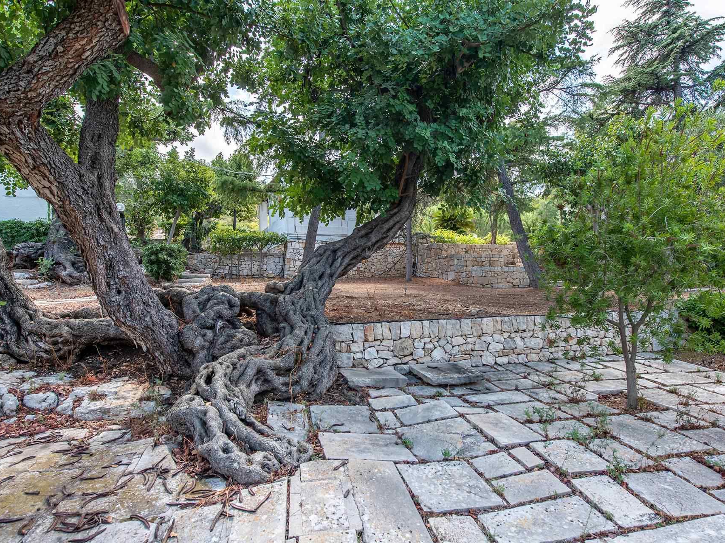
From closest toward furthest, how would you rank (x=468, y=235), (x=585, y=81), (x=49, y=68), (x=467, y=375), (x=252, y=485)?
1. (x=252, y=485)
2. (x=49, y=68)
3. (x=467, y=375)
4. (x=585, y=81)
5. (x=468, y=235)

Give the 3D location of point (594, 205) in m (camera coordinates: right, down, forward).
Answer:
(2.07, -0.59, 3.24)

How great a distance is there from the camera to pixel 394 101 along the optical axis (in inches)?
149

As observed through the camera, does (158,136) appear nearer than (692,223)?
No

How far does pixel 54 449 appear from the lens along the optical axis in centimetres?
262

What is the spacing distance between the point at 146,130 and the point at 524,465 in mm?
6112

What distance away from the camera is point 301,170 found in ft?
16.2

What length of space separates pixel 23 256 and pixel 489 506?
41.3ft

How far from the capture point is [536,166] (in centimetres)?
727

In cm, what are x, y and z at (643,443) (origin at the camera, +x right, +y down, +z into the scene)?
(210, 129, 271)

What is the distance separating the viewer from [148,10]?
388 cm

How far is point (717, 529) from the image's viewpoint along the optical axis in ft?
5.88

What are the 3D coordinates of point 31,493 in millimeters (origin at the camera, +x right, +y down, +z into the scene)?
(-1811, 1217, 2052)

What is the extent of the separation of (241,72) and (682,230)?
5.00m

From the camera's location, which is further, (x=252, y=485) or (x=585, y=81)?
(x=585, y=81)

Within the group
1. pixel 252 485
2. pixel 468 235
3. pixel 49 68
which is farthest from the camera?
pixel 468 235

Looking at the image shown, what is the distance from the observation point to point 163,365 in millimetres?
3903

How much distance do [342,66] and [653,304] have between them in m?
4.34

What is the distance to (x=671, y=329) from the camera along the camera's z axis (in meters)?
3.30

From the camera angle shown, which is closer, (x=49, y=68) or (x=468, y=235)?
(x=49, y=68)

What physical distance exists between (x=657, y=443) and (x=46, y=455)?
435 cm

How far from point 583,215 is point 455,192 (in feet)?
8.03

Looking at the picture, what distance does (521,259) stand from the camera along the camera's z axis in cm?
1006
